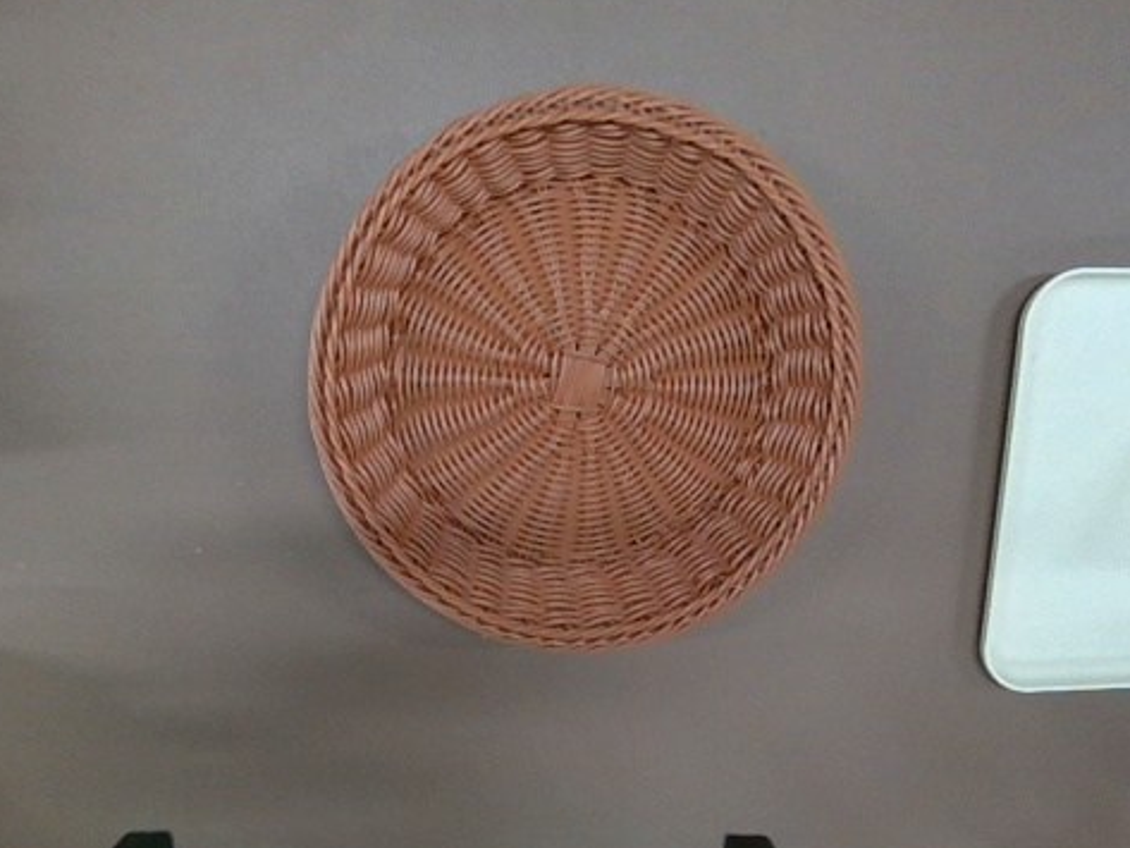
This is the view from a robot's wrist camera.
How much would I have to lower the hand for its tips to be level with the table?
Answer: ~40.1 centimeters
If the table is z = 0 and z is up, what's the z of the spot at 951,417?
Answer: ~0.0 centimeters
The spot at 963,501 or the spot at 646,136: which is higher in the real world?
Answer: The spot at 646,136
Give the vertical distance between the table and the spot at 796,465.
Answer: ~4.5 centimeters
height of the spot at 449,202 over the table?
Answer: ~3.1 centimeters
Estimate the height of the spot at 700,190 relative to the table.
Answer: ~3.2 centimeters
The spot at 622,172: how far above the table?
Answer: ~2.2 centimeters
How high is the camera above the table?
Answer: ~54.8 centimeters
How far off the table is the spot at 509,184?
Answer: ~2.3 centimeters
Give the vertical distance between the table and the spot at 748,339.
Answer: ~1.6 centimeters
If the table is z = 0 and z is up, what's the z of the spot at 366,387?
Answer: ~2.9 centimeters
